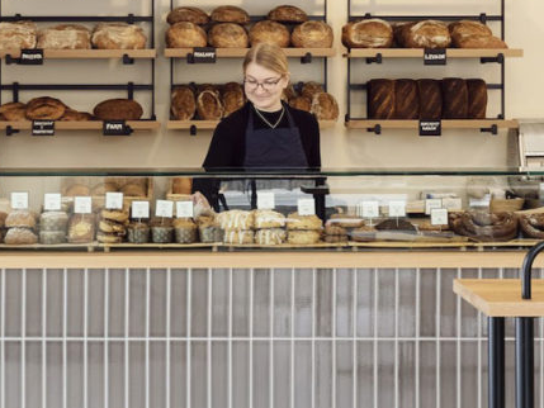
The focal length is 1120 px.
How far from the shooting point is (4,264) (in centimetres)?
303

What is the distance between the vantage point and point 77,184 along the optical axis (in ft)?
9.91

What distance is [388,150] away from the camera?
5.16 m

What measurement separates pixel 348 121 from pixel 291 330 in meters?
1.94

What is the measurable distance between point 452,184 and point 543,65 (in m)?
2.26

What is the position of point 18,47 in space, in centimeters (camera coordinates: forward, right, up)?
(466, -107, 66)

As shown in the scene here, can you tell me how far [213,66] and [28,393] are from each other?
2.28m

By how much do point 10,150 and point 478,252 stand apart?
2.54 metres

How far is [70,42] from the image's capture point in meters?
4.72

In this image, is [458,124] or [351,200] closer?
[351,200]

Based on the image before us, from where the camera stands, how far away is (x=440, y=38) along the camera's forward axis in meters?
4.82

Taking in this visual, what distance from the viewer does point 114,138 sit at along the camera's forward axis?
16.6 ft

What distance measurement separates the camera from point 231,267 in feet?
10.2

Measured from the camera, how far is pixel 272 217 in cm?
312

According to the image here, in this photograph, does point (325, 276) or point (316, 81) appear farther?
point (316, 81)

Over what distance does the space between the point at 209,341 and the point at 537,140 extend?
238 centimetres

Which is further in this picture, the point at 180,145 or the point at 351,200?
the point at 180,145

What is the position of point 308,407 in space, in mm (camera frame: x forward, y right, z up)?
(3160, 101, -569)

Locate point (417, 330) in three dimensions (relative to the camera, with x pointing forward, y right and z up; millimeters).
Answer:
(3181, 404, -352)

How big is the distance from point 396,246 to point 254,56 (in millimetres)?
958

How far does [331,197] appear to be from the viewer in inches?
122
